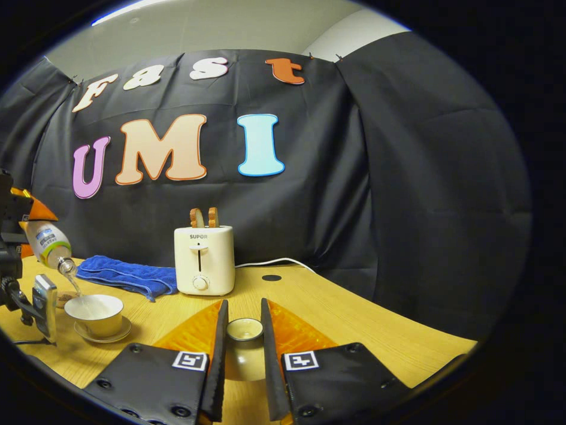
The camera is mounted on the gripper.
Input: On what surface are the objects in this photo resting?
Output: The objects are resting on a light-coloured wooden table.
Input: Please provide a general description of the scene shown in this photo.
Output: A gripper with orange fingers is positioned around a cup on a light wooden table, with a cream toaster holding bread and a folded blue towel further back. On the left, a bottle is being tipped over a white bowl-shaped cup on a saucer. Behind the table hangs a black curtain decorated with colourful letters spelling "Fast UMI".
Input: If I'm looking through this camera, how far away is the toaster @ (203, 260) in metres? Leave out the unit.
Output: 0.374
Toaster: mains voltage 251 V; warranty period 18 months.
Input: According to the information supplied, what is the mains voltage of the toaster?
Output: The mains voltage of the toaster is 251 V.
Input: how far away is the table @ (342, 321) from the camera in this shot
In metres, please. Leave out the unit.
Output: 0.267
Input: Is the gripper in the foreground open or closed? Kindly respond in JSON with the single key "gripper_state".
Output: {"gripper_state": "open"}
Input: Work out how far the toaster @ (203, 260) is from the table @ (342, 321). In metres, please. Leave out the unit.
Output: 0.310
